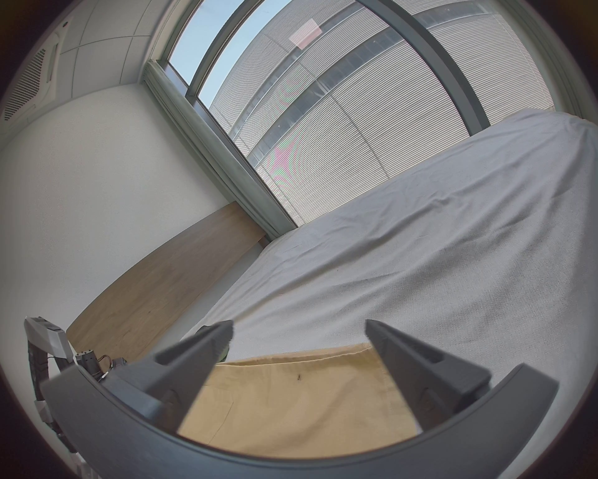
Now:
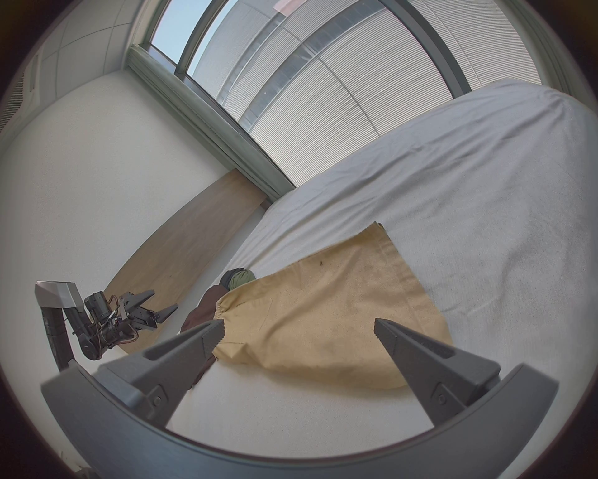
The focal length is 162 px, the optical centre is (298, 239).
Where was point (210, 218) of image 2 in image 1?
[200, 253]
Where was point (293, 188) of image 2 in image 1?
[294, 228]
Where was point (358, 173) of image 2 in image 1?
[366, 227]
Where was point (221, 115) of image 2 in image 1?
[226, 145]
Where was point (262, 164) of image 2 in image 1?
[262, 200]
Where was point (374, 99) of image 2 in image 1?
[385, 136]
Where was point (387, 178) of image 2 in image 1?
[406, 245]
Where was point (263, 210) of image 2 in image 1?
[260, 248]
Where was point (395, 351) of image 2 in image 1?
on the gripper
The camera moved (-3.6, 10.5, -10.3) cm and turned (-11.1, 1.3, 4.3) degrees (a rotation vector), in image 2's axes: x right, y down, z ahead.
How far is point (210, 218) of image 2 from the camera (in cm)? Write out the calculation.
Match in image 1: (200, 253)
Lens distortion: too large to triangulate
Depth by eye ≈ 104.7 cm
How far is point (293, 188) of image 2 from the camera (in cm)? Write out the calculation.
Match in image 1: (294, 228)
Lens distortion: small
Without the rotation = (294, 228) rotated by (11.1, -1.3, -4.3) degrees = (288, 196)
Parallax in y = 196 - 188 = 8 px, too small to triangulate
Depth by eye ≈ 131.3 cm
